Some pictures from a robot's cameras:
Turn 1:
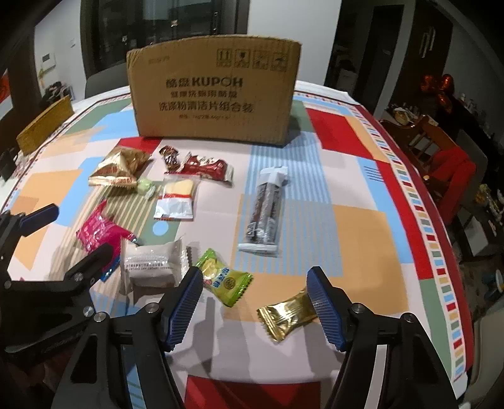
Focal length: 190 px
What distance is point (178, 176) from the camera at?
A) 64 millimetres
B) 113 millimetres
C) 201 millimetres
C
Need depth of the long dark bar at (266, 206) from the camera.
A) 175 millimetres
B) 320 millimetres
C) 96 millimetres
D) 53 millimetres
A
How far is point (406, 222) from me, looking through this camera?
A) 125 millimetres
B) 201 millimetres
B
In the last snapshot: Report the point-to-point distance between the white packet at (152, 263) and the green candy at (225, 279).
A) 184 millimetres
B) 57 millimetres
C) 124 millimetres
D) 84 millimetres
B
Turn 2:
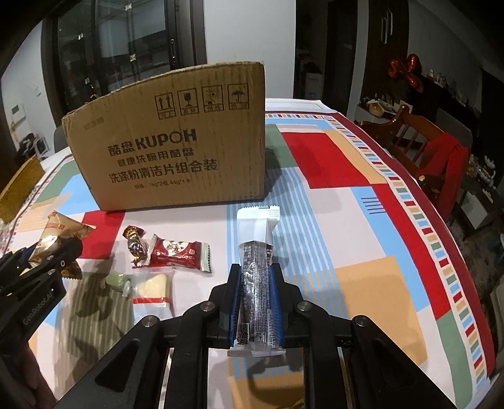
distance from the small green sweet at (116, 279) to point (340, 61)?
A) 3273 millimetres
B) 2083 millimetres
A
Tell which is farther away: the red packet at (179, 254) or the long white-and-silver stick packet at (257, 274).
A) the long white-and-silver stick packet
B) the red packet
B
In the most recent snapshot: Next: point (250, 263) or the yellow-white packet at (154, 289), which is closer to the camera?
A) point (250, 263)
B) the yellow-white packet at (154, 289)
A
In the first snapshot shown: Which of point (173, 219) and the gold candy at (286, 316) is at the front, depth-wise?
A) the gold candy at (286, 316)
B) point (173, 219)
A
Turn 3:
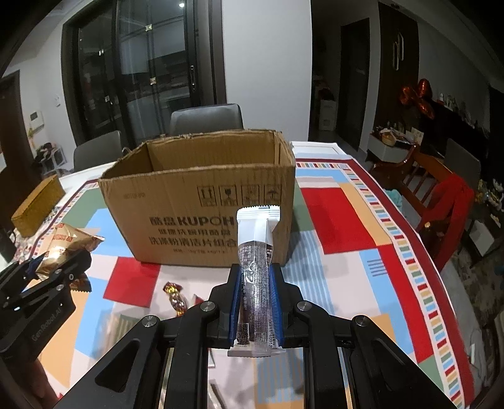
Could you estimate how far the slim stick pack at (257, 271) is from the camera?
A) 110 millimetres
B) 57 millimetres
A
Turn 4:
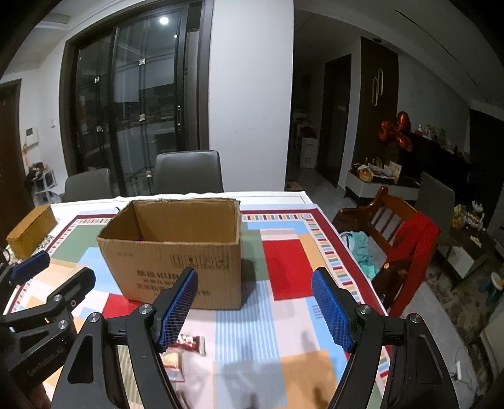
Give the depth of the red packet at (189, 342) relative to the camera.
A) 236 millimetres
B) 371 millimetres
A
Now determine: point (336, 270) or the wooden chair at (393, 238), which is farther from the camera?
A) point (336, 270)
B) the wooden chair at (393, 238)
B
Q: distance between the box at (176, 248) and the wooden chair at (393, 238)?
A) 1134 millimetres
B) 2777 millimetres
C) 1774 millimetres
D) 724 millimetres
D
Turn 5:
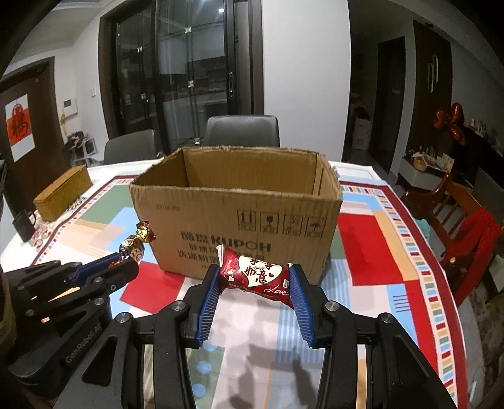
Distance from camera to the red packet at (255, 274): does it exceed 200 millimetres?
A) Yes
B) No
B
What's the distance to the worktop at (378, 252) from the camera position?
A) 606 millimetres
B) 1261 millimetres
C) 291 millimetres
C
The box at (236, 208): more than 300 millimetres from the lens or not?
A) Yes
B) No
B
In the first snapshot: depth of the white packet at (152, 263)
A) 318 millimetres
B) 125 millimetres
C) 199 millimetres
B
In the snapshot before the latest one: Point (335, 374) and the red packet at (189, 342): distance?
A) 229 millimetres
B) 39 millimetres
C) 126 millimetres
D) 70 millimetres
A
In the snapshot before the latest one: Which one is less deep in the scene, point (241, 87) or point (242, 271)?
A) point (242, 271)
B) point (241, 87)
A
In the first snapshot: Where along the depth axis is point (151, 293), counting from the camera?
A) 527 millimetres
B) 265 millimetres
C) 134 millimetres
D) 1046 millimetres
C
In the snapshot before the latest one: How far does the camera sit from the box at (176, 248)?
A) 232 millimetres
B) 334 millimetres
A
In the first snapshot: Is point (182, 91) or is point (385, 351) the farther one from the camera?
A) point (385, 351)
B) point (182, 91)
B
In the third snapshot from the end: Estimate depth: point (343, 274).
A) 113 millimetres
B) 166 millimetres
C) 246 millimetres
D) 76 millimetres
C
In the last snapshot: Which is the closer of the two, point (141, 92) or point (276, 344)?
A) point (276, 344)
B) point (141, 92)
A
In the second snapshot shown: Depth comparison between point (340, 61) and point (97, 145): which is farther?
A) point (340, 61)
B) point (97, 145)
A
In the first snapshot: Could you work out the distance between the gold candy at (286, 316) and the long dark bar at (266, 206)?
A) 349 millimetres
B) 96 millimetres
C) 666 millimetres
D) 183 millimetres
B
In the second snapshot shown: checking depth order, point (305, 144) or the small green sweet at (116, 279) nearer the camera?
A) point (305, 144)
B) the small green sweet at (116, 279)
B
